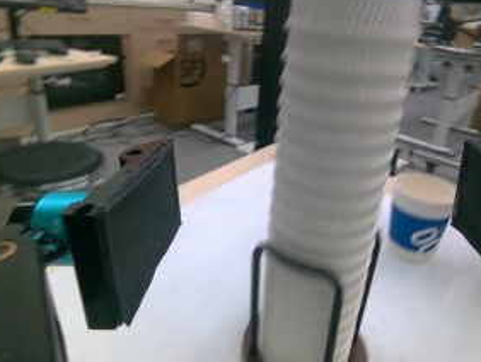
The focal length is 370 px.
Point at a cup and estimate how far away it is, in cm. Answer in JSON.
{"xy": [422, 202], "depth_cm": 41.8}
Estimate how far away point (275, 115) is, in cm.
152.0
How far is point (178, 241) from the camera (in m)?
0.456
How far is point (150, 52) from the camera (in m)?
2.657
